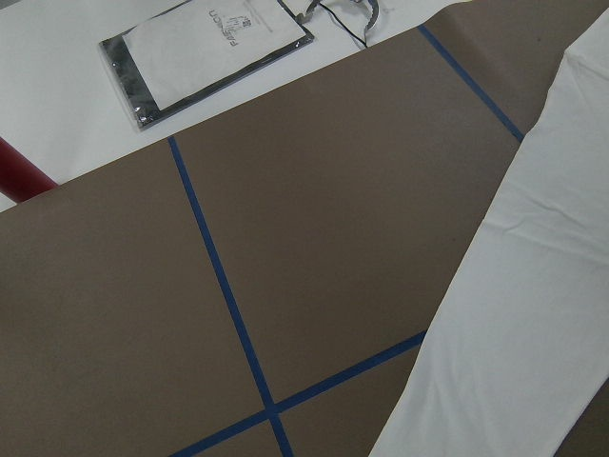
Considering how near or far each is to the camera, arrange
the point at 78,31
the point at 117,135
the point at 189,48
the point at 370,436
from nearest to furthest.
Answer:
the point at 370,436
the point at 117,135
the point at 189,48
the point at 78,31

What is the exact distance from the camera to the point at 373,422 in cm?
43.1

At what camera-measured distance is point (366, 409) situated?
0.44 metres

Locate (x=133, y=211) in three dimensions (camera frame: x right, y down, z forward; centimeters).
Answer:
(-22.6, -2.5, 58.3)

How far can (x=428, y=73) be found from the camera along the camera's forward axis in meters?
0.61

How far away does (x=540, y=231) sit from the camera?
1.605 ft

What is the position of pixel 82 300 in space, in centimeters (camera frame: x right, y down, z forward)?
(-27.0, 8.4, 53.7)

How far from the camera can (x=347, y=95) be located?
618mm

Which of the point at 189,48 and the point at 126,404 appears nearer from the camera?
the point at 126,404

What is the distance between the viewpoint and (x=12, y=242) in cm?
59.0

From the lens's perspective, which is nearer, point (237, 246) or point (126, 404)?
point (126, 404)

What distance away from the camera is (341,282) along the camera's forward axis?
19.66 inches

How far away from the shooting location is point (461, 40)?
0.63 meters

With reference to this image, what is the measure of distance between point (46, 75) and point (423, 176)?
79.0cm

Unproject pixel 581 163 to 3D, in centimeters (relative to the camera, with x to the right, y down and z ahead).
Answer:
(32.4, -8.0, 51.7)

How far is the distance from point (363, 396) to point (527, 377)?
0.16 m

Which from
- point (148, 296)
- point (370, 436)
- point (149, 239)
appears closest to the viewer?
point (370, 436)

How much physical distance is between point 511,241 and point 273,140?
32.3 centimetres

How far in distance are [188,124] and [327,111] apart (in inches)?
11.44

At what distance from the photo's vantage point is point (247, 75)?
2.648 feet

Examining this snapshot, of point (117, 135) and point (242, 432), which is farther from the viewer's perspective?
point (117, 135)

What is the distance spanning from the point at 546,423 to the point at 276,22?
787 mm

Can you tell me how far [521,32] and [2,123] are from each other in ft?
3.02
